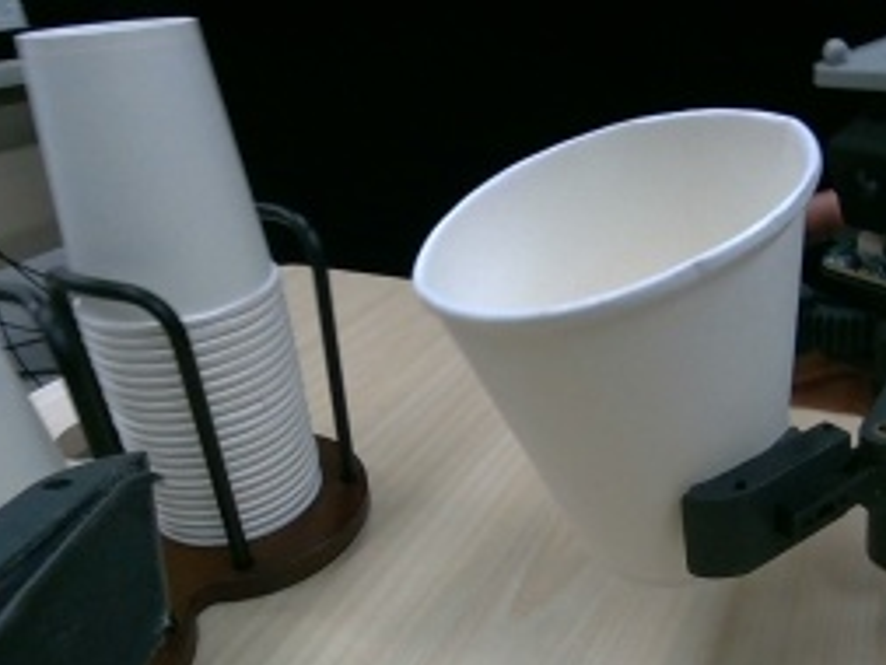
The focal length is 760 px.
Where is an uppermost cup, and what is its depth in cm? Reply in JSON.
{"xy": [152, 194], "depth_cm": 24.1}
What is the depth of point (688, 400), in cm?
14.5
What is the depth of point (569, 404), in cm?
14.6
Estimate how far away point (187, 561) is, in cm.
30.0
